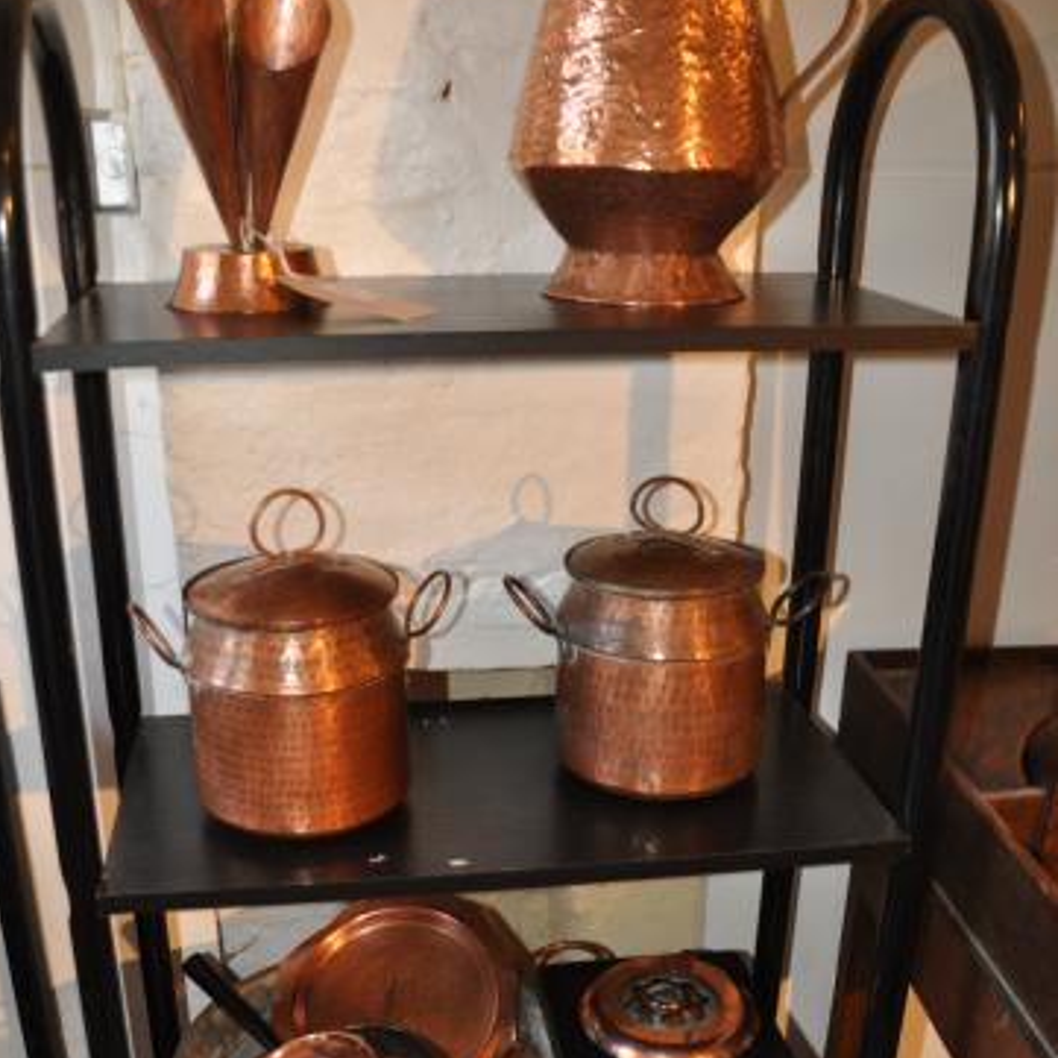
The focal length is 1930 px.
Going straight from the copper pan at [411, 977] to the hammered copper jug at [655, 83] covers 3 feet.
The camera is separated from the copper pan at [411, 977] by 6 feet.
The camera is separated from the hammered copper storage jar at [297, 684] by 5 feet.
